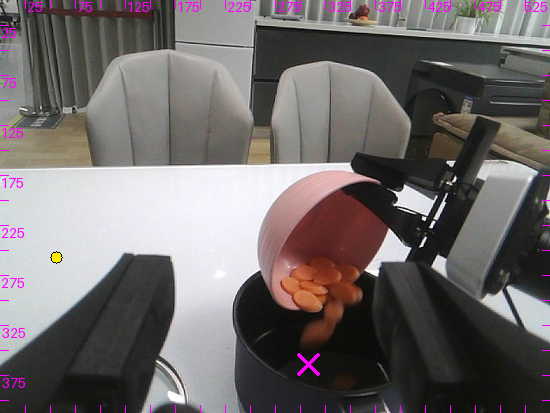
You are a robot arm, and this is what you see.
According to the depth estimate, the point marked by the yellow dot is 58 cm from the camera.
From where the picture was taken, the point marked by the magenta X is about 44 cm away.
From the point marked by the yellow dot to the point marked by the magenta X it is 37 cm.
